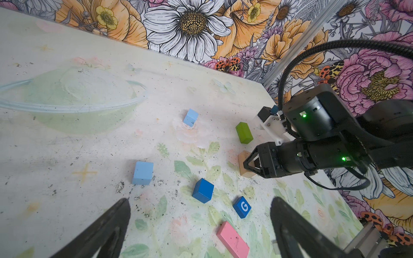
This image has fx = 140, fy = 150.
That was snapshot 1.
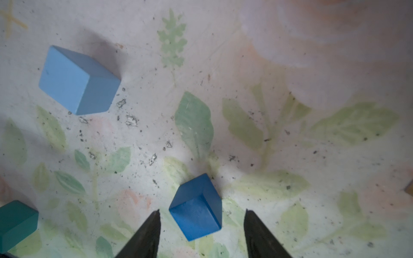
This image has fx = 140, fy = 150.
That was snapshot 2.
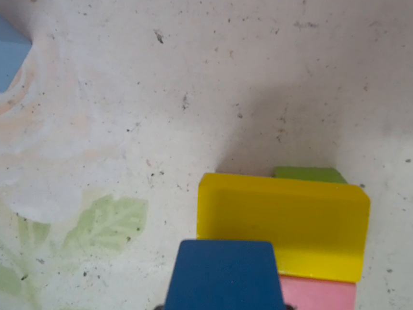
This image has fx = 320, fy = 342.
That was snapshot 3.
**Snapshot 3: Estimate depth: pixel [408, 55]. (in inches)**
5 inches

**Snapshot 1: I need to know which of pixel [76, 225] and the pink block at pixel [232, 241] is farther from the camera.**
the pink block at pixel [232, 241]

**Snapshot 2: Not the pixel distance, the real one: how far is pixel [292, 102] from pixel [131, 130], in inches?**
5 inches

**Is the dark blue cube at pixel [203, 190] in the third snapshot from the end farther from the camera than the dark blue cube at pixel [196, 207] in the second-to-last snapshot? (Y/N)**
Y

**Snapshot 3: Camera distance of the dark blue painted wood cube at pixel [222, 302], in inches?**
3 inches

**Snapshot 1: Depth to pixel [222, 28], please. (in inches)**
24 inches

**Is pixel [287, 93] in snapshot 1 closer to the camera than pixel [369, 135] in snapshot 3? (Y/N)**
N

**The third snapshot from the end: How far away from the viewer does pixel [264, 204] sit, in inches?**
14 inches

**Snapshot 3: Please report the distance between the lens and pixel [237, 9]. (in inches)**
6 inches

